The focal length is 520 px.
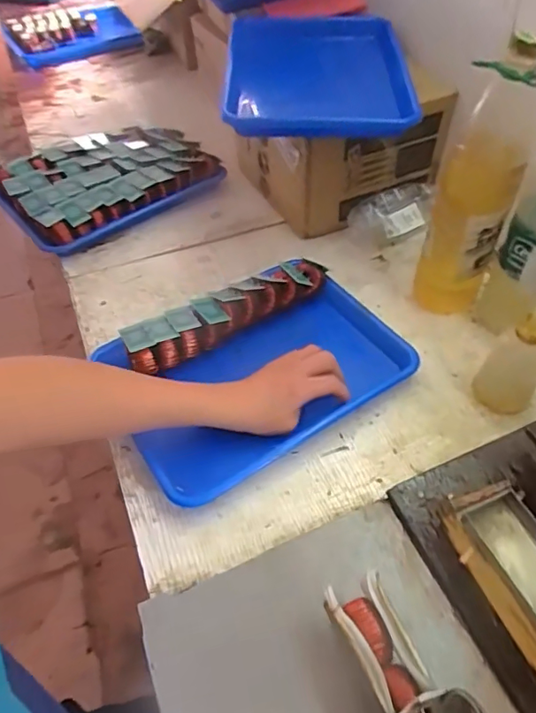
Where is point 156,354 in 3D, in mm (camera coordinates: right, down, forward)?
(-130, -2, 609)

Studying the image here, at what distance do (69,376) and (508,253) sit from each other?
49.3 centimetres

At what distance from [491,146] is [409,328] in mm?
241

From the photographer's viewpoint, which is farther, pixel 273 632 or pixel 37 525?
pixel 37 525

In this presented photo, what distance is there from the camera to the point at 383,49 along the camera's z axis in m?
0.795

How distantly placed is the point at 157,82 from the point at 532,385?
44.65 inches

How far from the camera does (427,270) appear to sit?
0.674 metres

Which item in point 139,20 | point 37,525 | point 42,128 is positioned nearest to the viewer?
point 42,128

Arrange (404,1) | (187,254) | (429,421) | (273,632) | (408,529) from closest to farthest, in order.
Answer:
(273,632) → (408,529) → (429,421) → (187,254) → (404,1)

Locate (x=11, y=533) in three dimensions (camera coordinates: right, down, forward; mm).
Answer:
(-627, 435, 1286)

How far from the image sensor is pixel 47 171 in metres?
0.860

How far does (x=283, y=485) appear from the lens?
0.540 m

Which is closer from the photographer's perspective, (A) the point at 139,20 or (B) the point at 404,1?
(B) the point at 404,1

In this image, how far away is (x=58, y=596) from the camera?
1.177 m

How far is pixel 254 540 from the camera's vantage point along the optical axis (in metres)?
0.502

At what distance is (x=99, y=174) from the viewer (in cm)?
85.8

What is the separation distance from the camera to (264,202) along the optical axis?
2.877ft

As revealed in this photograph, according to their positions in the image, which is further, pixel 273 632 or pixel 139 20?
pixel 139 20

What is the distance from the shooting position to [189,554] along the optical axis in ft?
1.635

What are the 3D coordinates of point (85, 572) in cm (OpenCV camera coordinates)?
(-42.4, 50.5, 121.3)

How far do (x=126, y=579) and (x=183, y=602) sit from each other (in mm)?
838

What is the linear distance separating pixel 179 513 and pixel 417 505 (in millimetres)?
236

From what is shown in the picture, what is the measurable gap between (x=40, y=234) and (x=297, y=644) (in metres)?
0.662
